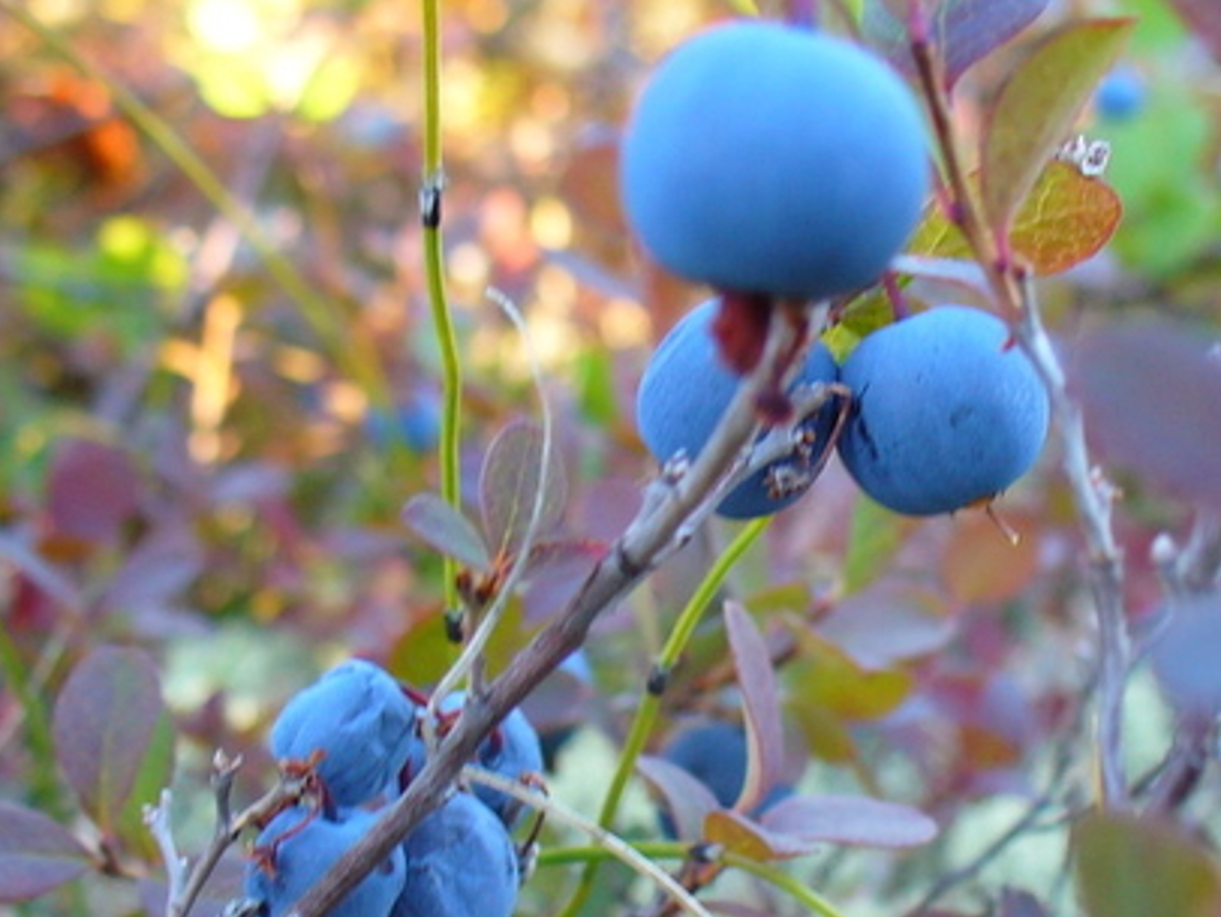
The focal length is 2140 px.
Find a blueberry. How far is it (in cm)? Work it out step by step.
Pixel: (774, 163)
Opposite edges: (624, 145), (927, 181)
Apparent size = sqrt((927 - 624)^2 + (181 - 145)^2) = 305 px
Real size ≈ 1.2 cm
Depth = focal length * real size / apparent size = 2140 * 1.2 / 305 = 8.4 cm
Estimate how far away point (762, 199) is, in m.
0.081
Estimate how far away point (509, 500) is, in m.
0.117
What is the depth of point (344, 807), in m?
0.116
